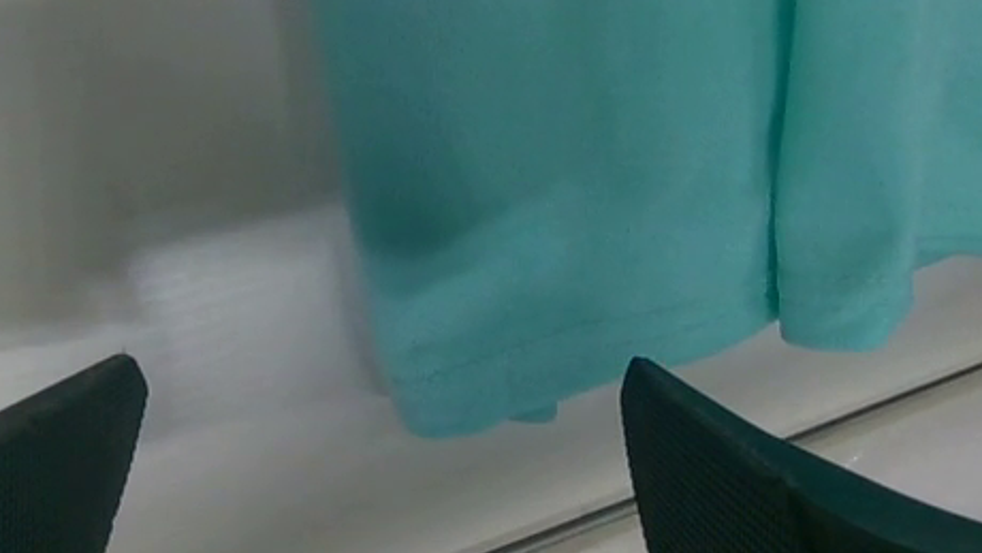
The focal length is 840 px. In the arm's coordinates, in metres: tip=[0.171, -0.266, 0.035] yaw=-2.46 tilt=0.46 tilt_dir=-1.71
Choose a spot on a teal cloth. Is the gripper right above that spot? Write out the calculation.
Teal cloth: pixel (705, 43)
Going straight down, the gripper lands at: (337, 293)
Offset right in the image ≈ 0.071 m
Offset up in the image ≈ 0.047 m
Image right, in the arm's axes = (cos(yaw), sin(yaw)) = (cos(-2.46), sin(-2.46)) = (-0.777, -0.630)
Image up, in the arm's axes = (-sin(yaw), cos(yaw)) = (0.630, -0.777)
Move = offset right × image right + offset up × image up = 0.071 × (-0.777, -0.630) + 0.047 × (0.630, -0.777) = (-0.026, -0.081) m
Target = tip + move = (0.171, -0.266) + (-0.026, -0.081) = (0.145, -0.347) m
Distance to move = √((-0.026)² + (-0.081)²) = 0.085 m
Lined up (within 0.02 m)? 0.085 ≥ 0.02, so no
